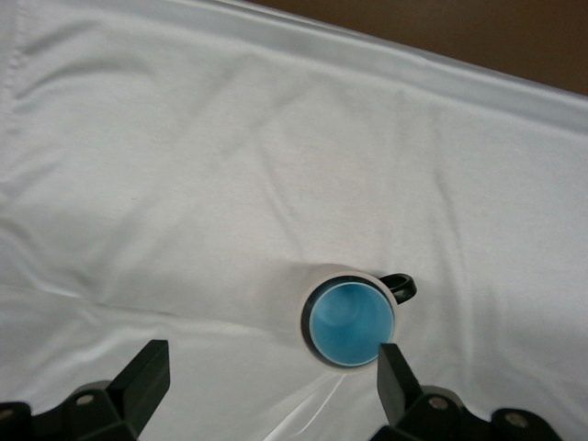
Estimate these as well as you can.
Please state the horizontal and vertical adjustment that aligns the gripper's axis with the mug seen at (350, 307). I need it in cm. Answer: right 6.8, down 4.7
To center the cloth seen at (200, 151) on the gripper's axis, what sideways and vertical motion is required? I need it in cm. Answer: left 9.8, up 12.3
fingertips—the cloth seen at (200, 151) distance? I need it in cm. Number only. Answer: 29.1
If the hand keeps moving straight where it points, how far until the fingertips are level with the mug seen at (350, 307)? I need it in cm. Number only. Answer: 22.0
